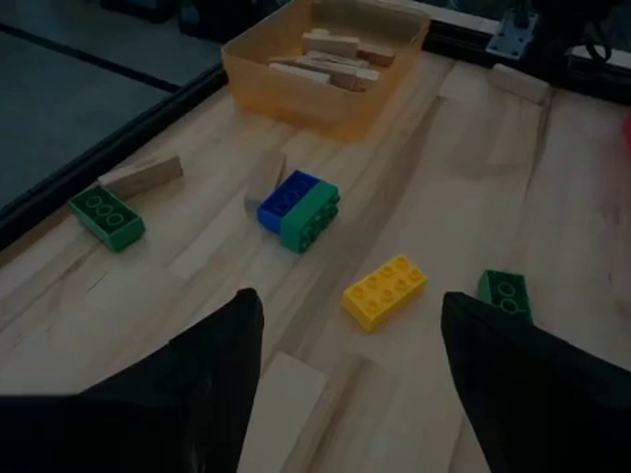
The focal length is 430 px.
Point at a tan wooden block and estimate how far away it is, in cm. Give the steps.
Pixel: (149, 172)
Opposite edges: (109, 188), (179, 160)
Size in the image = √((179 − 109)² + (188 − 160)²) = 75 px
Actual size ≈ 6.9 cm
Distance = focal length × actual size ÷ size in the image = 430 × 6.9 ÷ 75 = 39.6 cm
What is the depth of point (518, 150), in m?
0.493
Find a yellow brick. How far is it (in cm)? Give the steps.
Pixel: (391, 287)
Opposite edges: (371, 273), (397, 308)
Size in the image = √((397 − 371)² + (308 − 273)²) = 44 px
Actual size ≈ 3.3 cm
Distance = focal length × actual size ÷ size in the image = 430 × 3.3 ÷ 44 = 32.2 cm
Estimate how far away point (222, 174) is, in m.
0.438
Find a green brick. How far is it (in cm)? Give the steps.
Pixel: (104, 214)
Opposite edges: (93, 232), (120, 201)
Size in the image = √((120 − 93)² + (232 − 201)²) = 41 px
Actual size ≈ 3.5 cm
Distance = focal length × actual size ÷ size in the image = 430 × 3.5 ÷ 41 = 36.7 cm
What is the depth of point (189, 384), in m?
0.061
